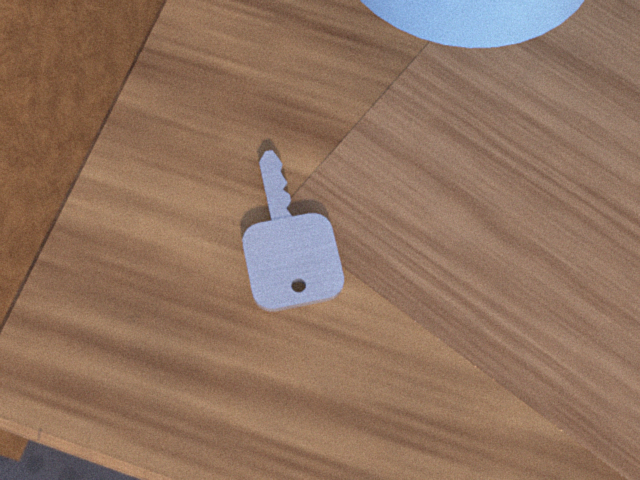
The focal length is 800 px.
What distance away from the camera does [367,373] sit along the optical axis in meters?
0.208

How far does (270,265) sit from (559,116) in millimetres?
98

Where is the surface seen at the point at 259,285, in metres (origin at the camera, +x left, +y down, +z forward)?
(0.016, 0.012, 0.212)

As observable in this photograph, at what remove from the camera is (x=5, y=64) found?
57.2cm

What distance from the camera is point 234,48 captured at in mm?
243

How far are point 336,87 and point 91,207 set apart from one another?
80 mm

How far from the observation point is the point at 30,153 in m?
0.650

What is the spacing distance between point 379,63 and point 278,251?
70 mm

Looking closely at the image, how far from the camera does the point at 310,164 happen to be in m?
0.230

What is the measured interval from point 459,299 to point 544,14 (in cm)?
9.1

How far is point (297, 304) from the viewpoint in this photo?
211mm

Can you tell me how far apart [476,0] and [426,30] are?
2.1 cm

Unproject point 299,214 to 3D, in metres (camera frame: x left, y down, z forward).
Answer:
(0.006, -0.007, 0.223)

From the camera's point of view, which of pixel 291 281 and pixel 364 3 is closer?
pixel 291 281

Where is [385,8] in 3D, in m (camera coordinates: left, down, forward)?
(-0.020, -0.071, 0.244)

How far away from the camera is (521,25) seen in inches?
9.38

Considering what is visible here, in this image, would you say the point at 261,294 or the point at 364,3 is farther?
the point at 364,3

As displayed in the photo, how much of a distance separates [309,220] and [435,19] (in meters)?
0.073

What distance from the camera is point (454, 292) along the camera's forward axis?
21.6cm

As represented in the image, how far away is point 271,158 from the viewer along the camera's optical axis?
227 millimetres

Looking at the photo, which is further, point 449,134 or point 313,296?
point 449,134
